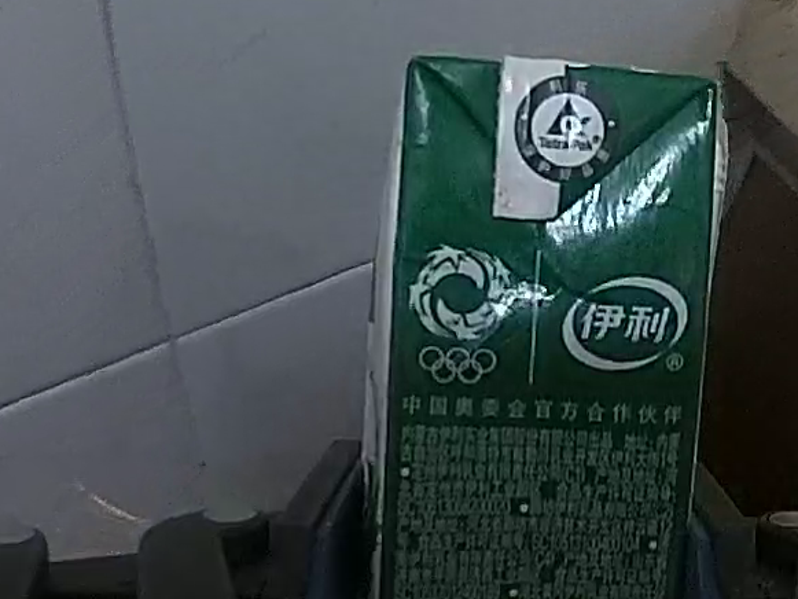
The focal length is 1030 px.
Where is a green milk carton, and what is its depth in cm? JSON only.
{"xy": [544, 375], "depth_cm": 12.0}
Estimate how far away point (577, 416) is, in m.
0.120
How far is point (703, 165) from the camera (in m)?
0.121
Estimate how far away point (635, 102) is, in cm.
12.0
